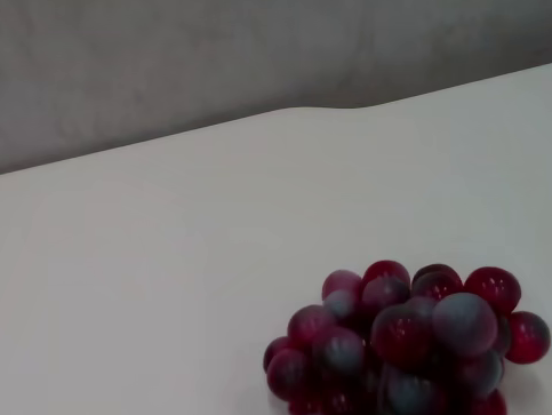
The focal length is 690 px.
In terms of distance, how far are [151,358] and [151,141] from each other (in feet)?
0.612

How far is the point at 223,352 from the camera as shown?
0.305 m

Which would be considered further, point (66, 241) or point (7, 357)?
point (66, 241)

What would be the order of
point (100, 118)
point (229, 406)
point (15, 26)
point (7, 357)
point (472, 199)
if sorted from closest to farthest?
point (229, 406) → point (7, 357) → point (472, 199) → point (15, 26) → point (100, 118)

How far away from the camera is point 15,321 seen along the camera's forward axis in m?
0.343

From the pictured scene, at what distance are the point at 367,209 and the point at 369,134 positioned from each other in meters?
0.075

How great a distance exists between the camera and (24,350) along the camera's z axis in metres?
0.326

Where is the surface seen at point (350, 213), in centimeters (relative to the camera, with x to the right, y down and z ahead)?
(3.9, 0.3, 36.6)

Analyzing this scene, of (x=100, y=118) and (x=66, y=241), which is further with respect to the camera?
(x=100, y=118)

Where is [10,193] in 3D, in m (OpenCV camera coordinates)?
(-0.166, -0.009, 0.434)

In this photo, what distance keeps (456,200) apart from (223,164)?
14.0 centimetres

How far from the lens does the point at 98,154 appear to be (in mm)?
452

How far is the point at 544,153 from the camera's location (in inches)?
14.90

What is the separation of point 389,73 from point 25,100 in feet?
0.767

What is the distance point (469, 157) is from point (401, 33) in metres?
0.108

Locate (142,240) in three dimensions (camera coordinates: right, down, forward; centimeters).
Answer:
(-7.3, 1.8, 37.7)

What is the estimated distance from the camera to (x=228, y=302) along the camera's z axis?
1.079 feet

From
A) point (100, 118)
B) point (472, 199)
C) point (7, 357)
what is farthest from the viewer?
point (100, 118)

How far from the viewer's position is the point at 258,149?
16.87 inches

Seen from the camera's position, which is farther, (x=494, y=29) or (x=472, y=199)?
(x=494, y=29)

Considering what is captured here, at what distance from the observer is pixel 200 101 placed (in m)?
0.454

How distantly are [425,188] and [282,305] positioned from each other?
10.7cm

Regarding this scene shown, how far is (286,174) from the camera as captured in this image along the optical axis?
40.3 centimetres
